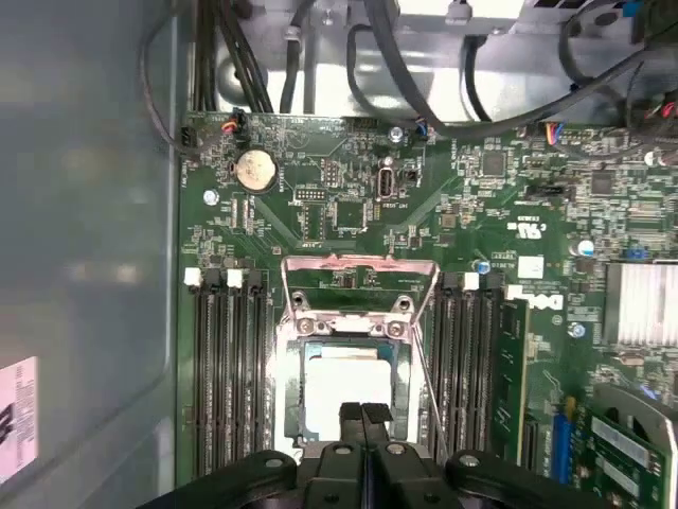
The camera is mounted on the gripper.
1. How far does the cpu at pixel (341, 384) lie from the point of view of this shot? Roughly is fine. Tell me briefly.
Looks like 22 centimetres.
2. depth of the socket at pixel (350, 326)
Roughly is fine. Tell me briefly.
Around 22 centimetres.
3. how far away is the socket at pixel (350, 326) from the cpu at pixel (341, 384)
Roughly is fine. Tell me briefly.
Around 3 centimetres.
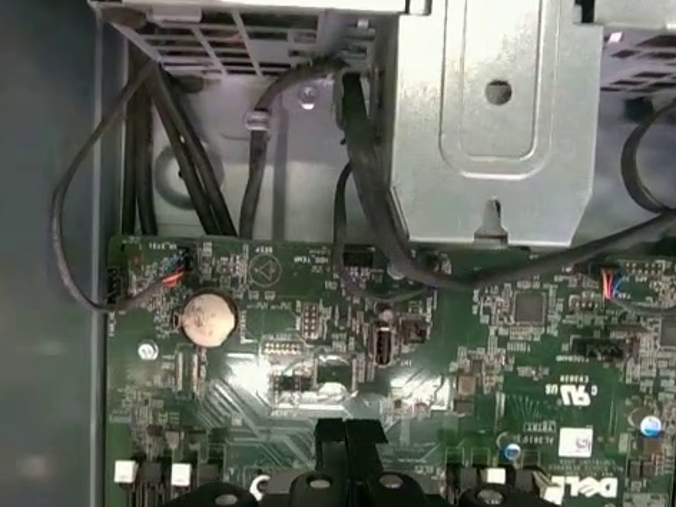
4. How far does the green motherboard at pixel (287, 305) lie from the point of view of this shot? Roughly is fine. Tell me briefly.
Looks like 22 centimetres.
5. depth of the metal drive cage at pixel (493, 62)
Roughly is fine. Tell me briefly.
Around 13 centimetres.
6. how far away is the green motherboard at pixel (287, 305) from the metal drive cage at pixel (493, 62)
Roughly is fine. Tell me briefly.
Around 12 centimetres.
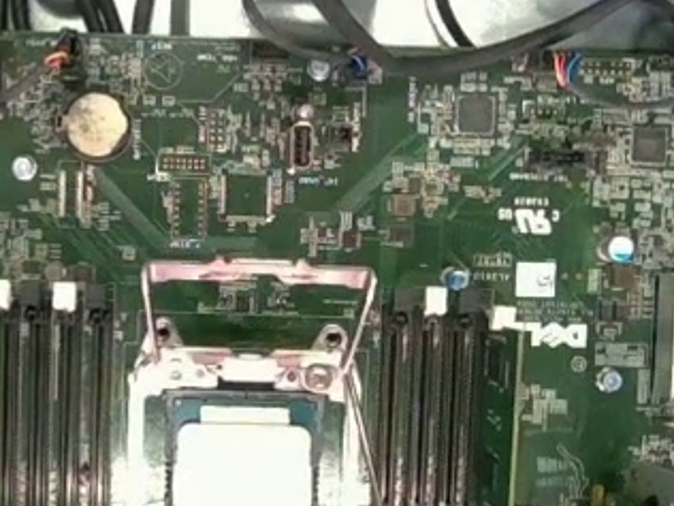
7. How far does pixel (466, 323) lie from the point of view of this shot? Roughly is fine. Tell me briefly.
Looks like 28 centimetres.
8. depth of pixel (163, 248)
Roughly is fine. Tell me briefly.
Around 27 centimetres.
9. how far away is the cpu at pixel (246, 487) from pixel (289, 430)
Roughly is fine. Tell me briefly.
Around 2 centimetres.
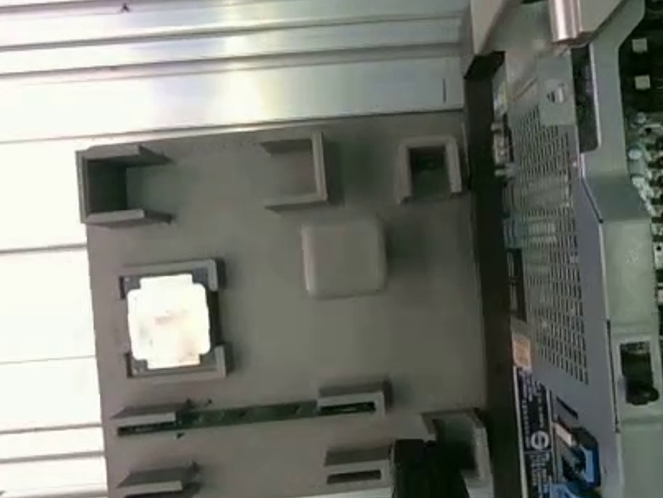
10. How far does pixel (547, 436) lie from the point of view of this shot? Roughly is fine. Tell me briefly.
Looks like 35 centimetres.
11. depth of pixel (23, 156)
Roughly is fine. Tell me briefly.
Around 39 centimetres.
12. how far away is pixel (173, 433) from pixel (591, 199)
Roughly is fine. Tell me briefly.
Around 25 centimetres.
